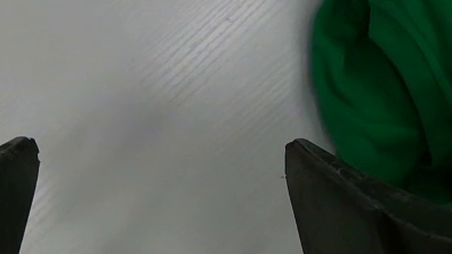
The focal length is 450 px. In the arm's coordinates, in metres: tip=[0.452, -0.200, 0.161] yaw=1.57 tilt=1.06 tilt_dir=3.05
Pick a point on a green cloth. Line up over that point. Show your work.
Green cloth: at (428, 25)
Where the gripper would land: (138, 156)
Gap right in the image: about 0.187 m
Gap up in the image: about 0.082 m
Image right, in the arm's axes = (cos(yaw), sin(yaw)) = (cos(1.57), sin(1.57)) = (0.001, 1.000)
Image up, in the arm's axes = (-sin(yaw), cos(yaw)) = (-1.000, 0.001)
Move = gap right * image right + gap up * image up = 0.187 * (0.001, 1.000) + 0.082 * (-1.000, 0.001) = (-0.082, 0.187) m
Goal = tip + move = (0.452, -0.200) + (-0.082, 0.187) = (0.370, -0.013) m
Length of the move = sqrt((-0.082)^2 + 0.187^2) = 0.204 m
Already lined up (within 0.02 m)? 0.204 >= 0.02, so no
